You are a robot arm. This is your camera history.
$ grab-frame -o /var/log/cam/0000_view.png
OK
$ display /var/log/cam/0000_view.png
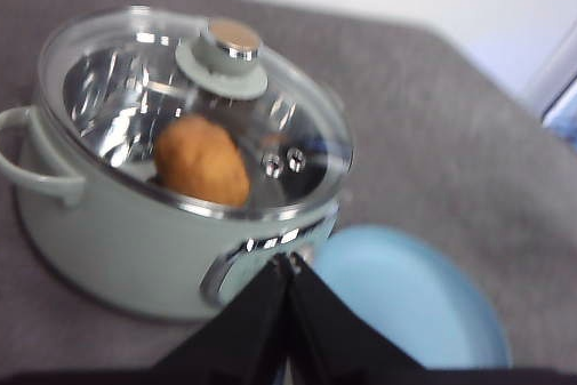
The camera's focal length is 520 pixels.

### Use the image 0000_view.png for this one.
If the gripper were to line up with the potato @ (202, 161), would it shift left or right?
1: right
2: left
2

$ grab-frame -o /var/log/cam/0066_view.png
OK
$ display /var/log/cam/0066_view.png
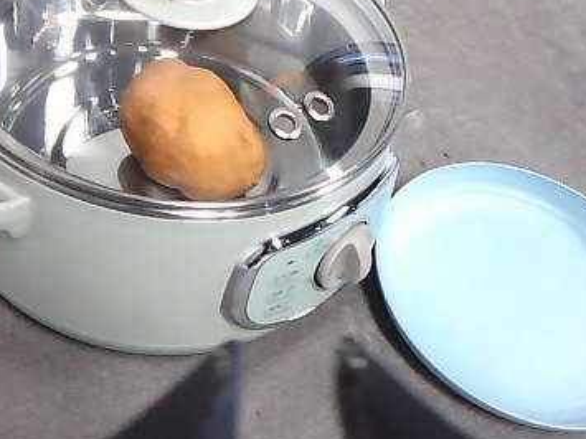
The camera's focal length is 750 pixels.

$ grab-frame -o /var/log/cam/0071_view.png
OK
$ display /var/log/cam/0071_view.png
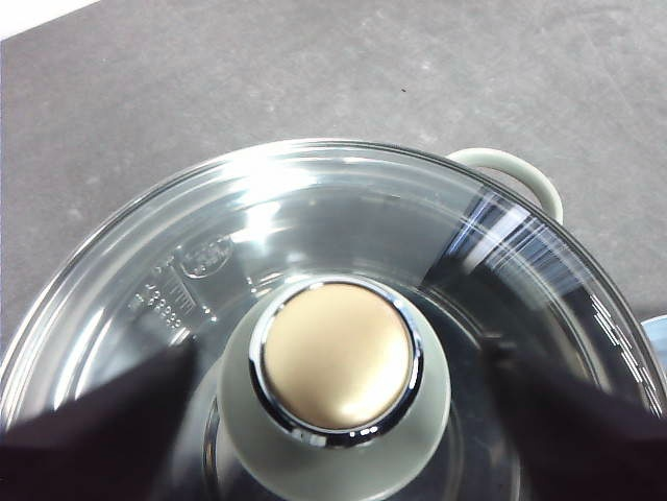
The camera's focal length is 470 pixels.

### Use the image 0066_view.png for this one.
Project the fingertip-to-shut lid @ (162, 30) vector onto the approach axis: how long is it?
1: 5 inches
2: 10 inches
2

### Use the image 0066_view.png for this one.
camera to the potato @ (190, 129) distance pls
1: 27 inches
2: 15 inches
2

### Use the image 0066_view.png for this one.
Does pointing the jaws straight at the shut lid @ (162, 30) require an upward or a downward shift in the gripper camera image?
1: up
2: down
1

